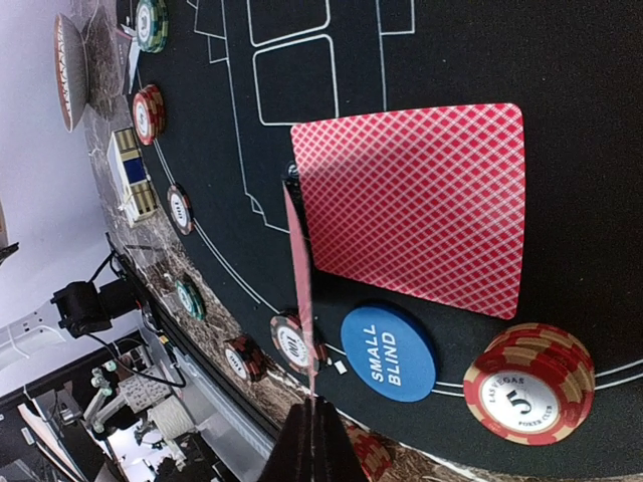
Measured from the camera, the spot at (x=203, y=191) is 21 centimetres away.
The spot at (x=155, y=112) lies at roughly 21 centimetres from the camera.
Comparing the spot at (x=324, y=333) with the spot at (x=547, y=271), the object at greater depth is the spot at (x=324, y=333).
